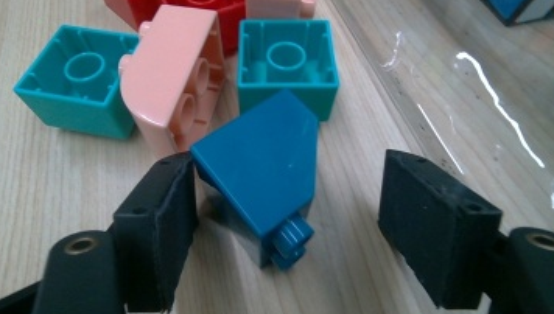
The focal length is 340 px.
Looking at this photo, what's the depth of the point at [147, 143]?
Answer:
That's 4.7in.
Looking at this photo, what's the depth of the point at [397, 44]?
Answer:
That's 5.8in.
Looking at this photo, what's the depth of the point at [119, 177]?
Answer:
That's 4.4in.
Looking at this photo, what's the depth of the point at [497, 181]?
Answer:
That's 4.6in.
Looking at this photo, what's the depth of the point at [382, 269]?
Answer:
That's 4.0in.
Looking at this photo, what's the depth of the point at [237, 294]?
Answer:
That's 3.8in.
